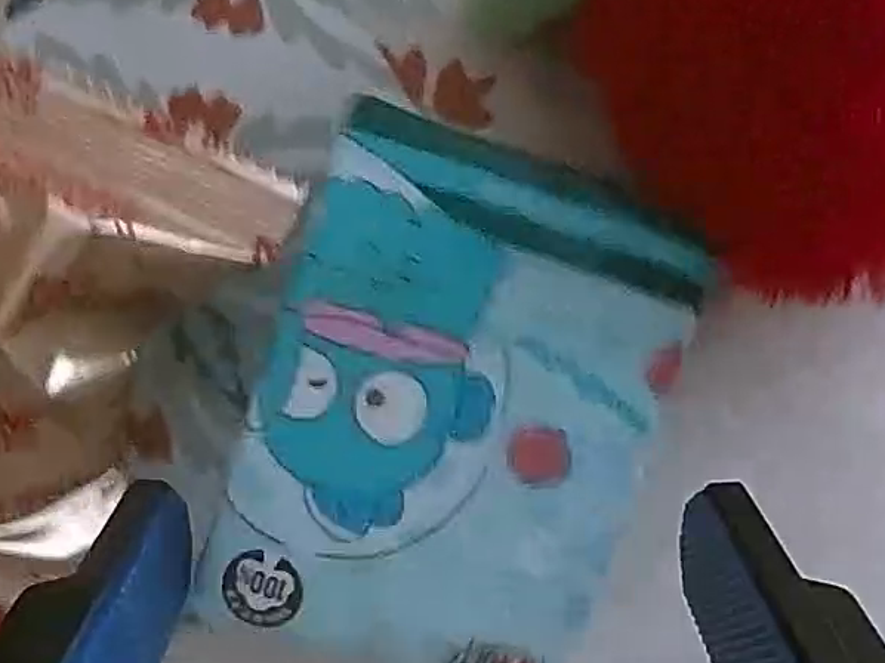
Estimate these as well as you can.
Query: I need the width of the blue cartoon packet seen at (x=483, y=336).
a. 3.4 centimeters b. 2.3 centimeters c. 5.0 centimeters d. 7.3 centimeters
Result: c
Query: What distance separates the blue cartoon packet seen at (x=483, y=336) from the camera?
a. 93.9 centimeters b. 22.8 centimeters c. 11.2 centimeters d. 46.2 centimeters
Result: c
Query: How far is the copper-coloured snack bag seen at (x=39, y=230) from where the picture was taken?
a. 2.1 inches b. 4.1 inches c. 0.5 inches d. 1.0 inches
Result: b
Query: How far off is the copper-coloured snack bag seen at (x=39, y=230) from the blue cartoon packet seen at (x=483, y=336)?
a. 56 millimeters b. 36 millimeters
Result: a
